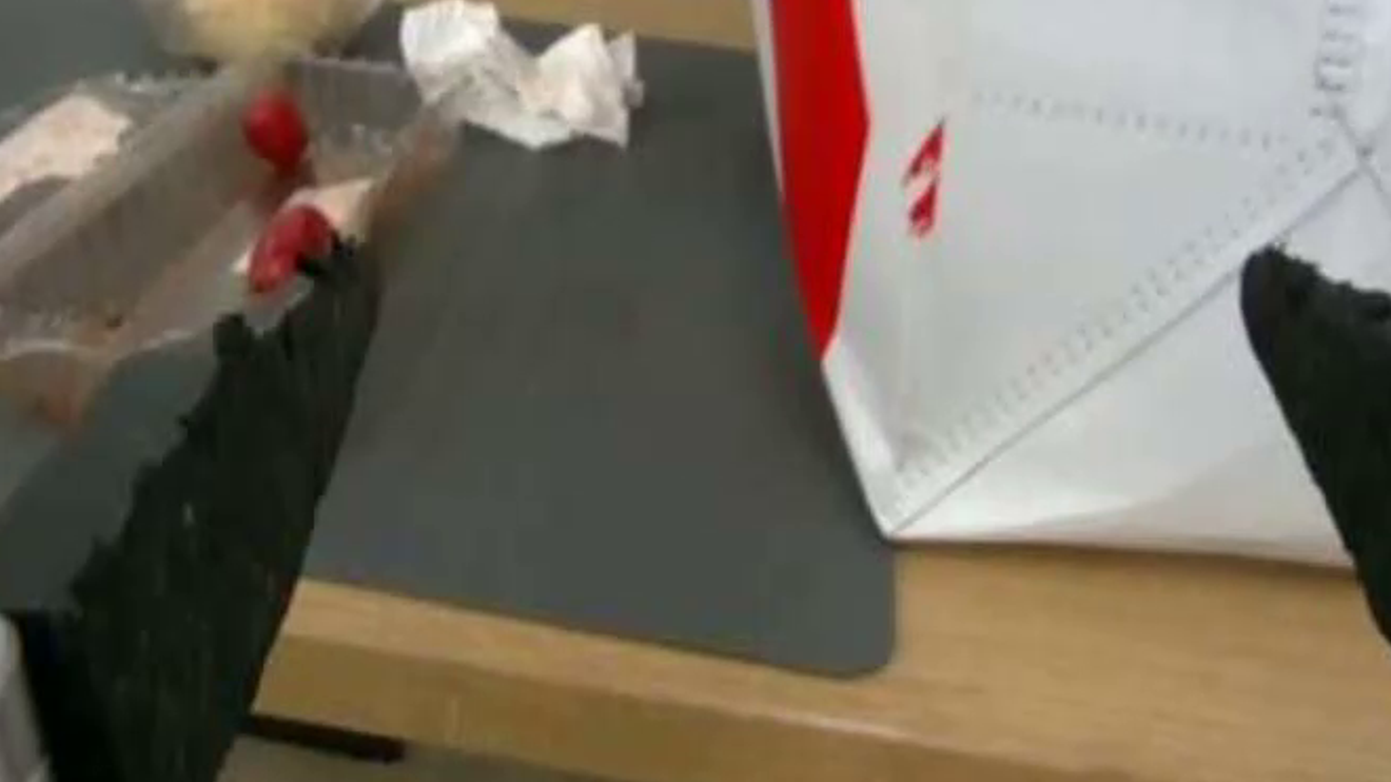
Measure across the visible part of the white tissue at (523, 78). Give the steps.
Real size ≈ 11.5 cm
Edges: (404, 54), (637, 101)
Apparent size = √((637 − 404)² + (101 − 54)²) = 238 px
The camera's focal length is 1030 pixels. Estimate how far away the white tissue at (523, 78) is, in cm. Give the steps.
Distance = focal length × real size ÷ apparent size = 1030 × 11.5 ÷ 238 = 49.8 cm
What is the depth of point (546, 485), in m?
0.297
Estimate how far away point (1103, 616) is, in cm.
28.1
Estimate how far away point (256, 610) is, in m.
0.092
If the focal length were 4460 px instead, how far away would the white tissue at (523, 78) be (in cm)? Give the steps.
Distance = focal length × real size ÷ apparent size = 4460 × 11.5 ÷ 238 = 215.5 cm
